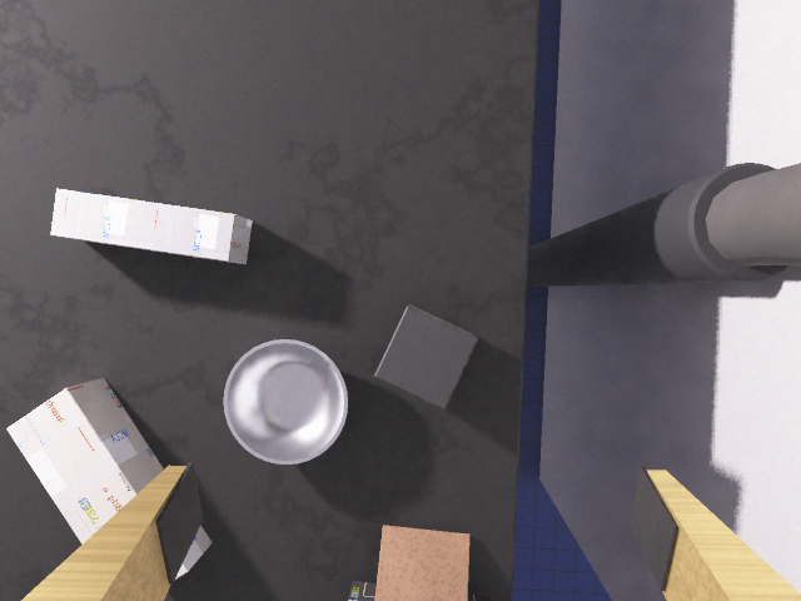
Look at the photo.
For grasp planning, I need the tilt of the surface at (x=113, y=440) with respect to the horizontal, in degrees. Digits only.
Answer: 90
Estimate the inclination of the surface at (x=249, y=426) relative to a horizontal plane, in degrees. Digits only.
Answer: 56
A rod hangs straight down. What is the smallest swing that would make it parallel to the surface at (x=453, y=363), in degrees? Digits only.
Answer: 90
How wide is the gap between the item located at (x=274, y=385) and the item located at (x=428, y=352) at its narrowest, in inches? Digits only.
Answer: 1
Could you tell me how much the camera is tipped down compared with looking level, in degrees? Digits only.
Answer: 87
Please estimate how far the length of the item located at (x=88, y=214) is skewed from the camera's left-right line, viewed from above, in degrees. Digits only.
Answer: 8
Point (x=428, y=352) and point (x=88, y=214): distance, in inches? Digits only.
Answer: 11
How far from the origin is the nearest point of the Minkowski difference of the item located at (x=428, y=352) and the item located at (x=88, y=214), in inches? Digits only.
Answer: 5
